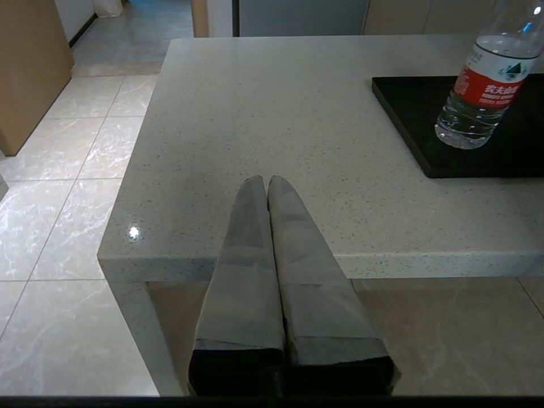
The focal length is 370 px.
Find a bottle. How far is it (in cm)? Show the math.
Location: (514, 35)
Edges: (470, 53), (522, 82)
Size in pixels = √((522 - 470)² + (82 - 53)²) = 60 px
Real size ≈ 6.5 cm
Distance = focal length · real size / size in pixels = 370 · 6.5 / 60 = 40.1 cm
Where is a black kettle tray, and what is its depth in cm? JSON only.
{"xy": [524, 152], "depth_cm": 47.2}
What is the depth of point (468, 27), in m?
1.769
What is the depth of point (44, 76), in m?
2.420
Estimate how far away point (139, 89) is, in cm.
269.1
